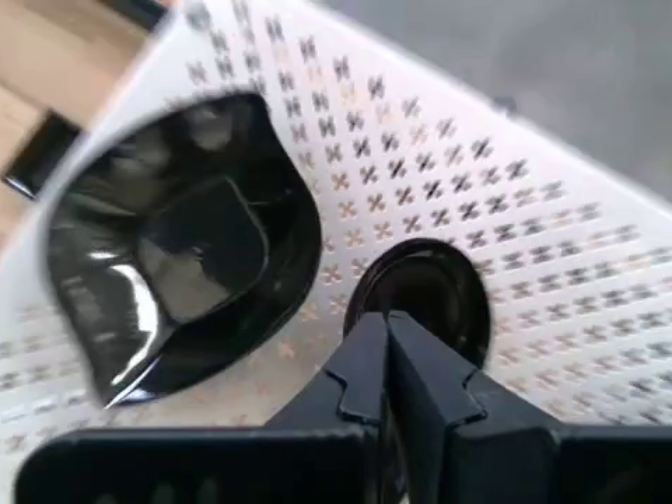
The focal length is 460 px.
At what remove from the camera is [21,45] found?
35.3 cm

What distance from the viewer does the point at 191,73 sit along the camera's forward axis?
0.18 metres

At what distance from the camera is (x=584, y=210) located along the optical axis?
0.17 meters

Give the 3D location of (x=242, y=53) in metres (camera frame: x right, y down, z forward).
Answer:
(-0.038, -0.080, 0.184)

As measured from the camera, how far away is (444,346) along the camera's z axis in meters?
0.08

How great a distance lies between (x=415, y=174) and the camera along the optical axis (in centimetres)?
17.5

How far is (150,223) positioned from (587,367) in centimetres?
16.8

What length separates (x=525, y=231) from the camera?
17.1cm

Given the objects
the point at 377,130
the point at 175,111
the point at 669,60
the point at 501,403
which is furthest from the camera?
the point at 669,60

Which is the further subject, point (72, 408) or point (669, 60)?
point (669, 60)

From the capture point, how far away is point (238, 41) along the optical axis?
0.18 m

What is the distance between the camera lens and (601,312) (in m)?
0.17

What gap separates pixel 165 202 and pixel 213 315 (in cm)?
4.5

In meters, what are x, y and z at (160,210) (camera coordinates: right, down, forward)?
(-0.063, -0.015, 0.164)

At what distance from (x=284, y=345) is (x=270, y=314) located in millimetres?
24

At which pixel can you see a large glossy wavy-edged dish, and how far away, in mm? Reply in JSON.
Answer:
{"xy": [177, 273], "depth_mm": 164}

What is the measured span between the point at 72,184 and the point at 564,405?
0.621 ft

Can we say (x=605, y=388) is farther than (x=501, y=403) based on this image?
Yes
